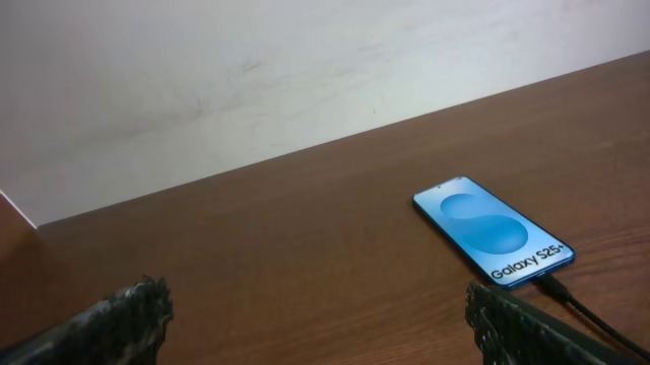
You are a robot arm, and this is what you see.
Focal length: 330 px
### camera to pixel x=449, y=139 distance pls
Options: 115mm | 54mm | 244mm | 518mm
518mm

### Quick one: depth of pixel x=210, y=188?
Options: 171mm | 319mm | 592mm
592mm

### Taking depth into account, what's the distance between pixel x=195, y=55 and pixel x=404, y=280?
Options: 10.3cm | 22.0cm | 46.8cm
46.8cm

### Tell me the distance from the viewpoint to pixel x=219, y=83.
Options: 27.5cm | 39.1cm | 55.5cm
55.5cm

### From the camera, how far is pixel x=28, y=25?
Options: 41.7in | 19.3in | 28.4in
19.3in

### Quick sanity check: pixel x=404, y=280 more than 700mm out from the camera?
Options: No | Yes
No

